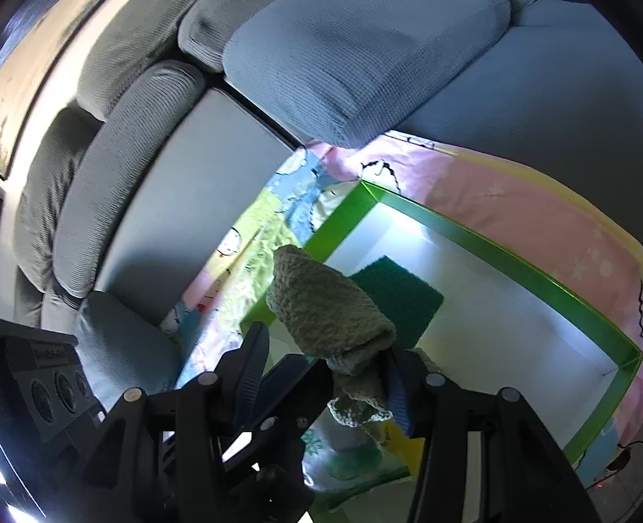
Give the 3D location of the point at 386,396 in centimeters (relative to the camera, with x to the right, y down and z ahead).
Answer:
(2.4, 5.0, 8.7)

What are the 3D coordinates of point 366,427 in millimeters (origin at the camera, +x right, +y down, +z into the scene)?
(25, 93, 126)

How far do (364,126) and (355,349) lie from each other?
0.380 meters

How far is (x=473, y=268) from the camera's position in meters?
0.197

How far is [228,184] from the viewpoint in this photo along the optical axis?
561mm

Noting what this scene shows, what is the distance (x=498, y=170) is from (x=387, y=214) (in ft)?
0.447

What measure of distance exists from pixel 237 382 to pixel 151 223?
63.3 centimetres

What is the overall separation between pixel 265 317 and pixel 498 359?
22.9cm

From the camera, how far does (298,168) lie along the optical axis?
0.547 meters

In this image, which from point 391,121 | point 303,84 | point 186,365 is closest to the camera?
point 303,84

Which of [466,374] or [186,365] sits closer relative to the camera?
[466,374]

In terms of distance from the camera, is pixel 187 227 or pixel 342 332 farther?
pixel 187 227

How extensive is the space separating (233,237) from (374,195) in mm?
410

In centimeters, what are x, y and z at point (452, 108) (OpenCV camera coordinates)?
(20.6, -24.2, 32.8)

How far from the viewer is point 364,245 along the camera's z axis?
11.26 inches

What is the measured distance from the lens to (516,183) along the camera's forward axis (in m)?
0.199

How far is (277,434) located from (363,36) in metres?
0.493

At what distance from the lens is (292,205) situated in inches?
19.90

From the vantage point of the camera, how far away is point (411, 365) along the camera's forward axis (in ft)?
0.269

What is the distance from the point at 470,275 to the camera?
7.79 inches

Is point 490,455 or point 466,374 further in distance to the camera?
point 466,374

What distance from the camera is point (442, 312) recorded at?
0.202 meters

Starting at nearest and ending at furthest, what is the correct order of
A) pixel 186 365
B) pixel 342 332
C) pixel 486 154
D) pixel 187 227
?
pixel 342 332
pixel 486 154
pixel 186 365
pixel 187 227
